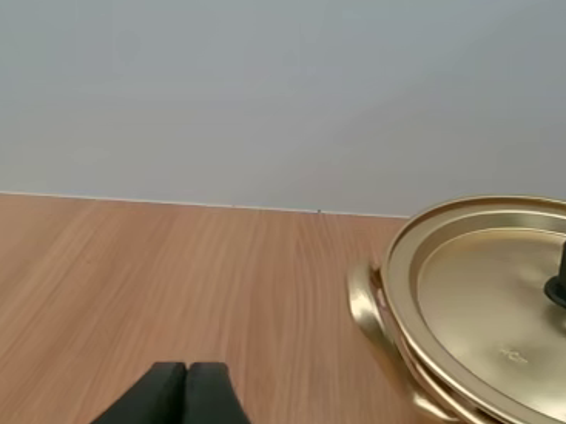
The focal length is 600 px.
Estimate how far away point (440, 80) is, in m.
0.43
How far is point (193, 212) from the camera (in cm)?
48.8
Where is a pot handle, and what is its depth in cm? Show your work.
Pixel: (364, 289)
Edges: (351, 268), (436, 420)
Apparent size = sqrt((436 - 351)^2 + (420 - 268)^2) = 174 px
Actual size: about 7.2 cm
Depth = focal length * actual size / apparent size = 600 * 7.2 / 174 = 24.8 cm
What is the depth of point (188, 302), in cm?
38.3
